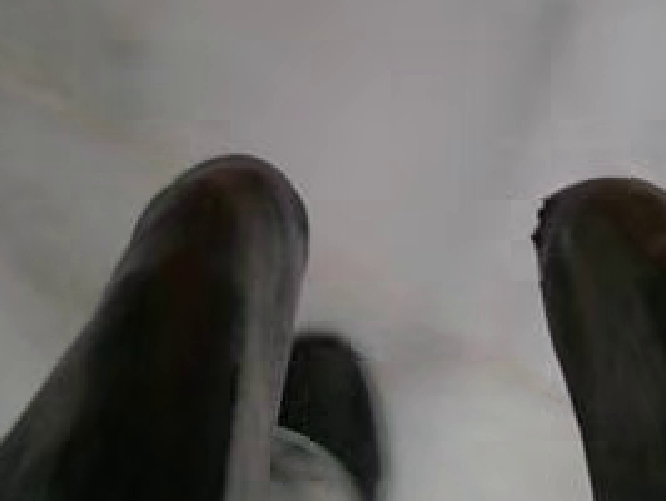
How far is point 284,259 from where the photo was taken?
9.3 cm

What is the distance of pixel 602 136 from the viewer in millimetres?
624

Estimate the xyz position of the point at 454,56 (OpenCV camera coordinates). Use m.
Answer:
(0.076, -0.122, 0.623)

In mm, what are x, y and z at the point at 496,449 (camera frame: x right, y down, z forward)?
(104, 124, 646)

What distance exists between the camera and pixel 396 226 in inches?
25.11

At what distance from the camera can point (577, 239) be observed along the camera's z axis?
0.090 meters

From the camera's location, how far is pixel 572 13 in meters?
0.616

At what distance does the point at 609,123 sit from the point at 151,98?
29.0cm

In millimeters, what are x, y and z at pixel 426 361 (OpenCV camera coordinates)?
(60, 69, 645)

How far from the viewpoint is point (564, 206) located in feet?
0.324

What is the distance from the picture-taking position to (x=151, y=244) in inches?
3.09

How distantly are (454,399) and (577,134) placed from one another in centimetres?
18.4

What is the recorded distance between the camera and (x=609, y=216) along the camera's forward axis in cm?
8.9

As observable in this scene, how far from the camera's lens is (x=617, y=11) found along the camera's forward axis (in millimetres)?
614
